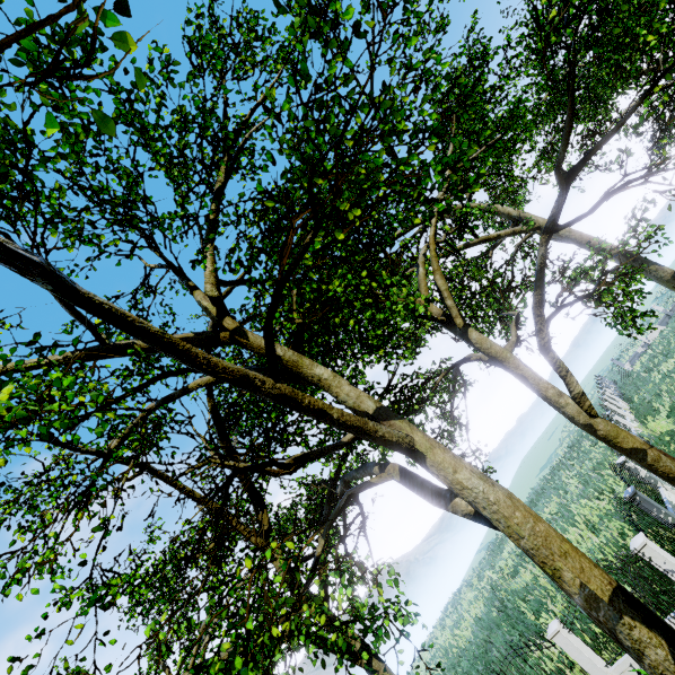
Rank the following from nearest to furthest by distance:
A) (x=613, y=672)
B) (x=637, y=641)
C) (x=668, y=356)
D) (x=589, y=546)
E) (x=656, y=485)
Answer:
(x=637, y=641)
(x=613, y=672)
(x=656, y=485)
(x=589, y=546)
(x=668, y=356)

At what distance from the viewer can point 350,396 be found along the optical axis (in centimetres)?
665

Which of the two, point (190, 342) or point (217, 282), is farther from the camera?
point (217, 282)

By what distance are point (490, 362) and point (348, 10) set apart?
8.98 m

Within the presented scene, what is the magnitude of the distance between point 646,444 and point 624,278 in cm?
505

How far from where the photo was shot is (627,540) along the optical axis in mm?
13368

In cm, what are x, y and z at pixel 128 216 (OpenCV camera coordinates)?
(-463, -268, 802)

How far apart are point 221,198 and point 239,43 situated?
5134 mm

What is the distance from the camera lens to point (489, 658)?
62.2 ft

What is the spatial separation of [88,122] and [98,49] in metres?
1.31

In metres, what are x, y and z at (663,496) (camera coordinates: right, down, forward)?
(11.18, 5.45, 12.31)

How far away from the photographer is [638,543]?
831 centimetres

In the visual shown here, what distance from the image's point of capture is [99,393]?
4845 millimetres

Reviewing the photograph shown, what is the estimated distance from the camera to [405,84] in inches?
246

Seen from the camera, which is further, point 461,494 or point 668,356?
point 668,356

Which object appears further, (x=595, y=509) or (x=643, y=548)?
(x=595, y=509)

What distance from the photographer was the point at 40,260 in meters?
3.23

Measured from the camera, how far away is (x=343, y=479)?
8.98 metres

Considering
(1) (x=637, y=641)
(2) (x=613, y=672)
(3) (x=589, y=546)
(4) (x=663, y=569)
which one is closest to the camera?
(1) (x=637, y=641)

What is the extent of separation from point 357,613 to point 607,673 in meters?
6.68

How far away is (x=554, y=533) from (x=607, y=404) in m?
25.0

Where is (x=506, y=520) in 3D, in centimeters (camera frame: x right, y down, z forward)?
(227, 247, 483)

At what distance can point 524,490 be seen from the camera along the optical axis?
5578 cm
